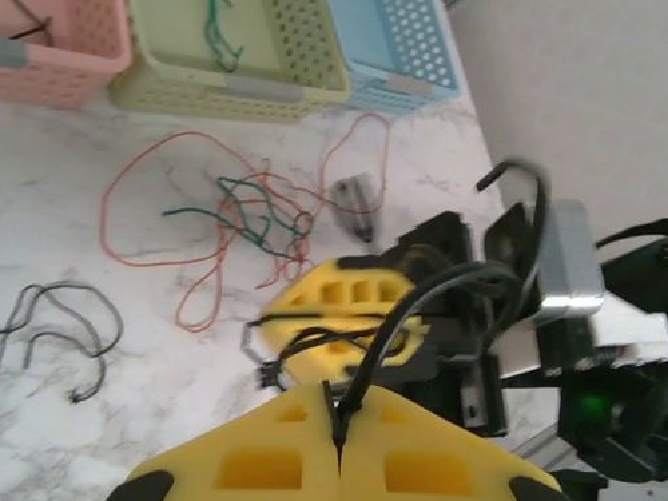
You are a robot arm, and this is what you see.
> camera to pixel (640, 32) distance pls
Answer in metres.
0.719 metres
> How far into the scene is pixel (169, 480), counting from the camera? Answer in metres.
0.063 metres
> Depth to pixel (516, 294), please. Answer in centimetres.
18.4 centimetres
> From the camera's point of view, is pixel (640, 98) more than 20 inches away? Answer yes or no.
yes
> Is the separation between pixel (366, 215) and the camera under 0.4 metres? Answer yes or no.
no
